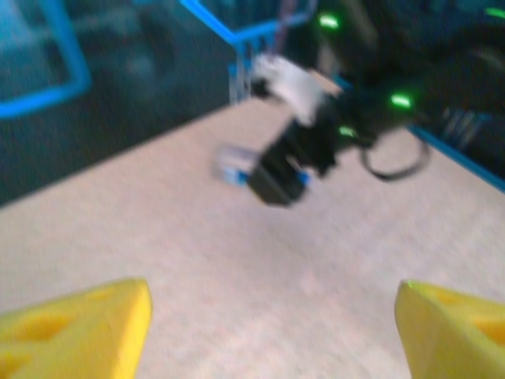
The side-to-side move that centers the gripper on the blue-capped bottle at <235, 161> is 60 mm to the left.
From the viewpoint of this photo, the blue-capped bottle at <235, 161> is 522 mm away.
